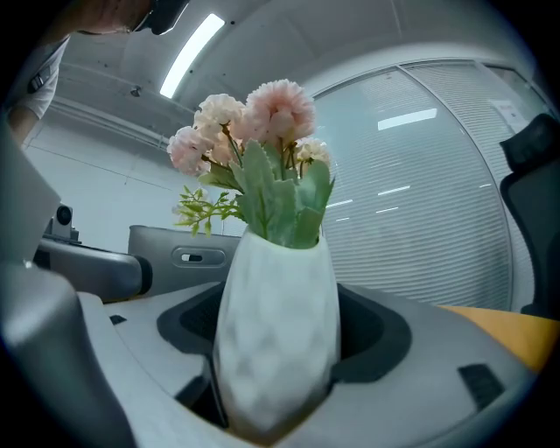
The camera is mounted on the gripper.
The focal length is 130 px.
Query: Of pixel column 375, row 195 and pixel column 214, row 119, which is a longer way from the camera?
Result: Pixel column 375, row 195 sits farther back.
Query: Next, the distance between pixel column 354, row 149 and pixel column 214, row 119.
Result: That's roughly 87.6 cm.
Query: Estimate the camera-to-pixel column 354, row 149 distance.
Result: It's about 70.1 cm away.
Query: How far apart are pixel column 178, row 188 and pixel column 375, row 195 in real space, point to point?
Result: The distance is about 291.3 cm.
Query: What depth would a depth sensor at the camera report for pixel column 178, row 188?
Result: Approximately 210.6 cm.
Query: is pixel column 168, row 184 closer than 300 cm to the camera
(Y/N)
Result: Y.
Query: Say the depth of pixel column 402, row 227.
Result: Close to 49.3 cm.
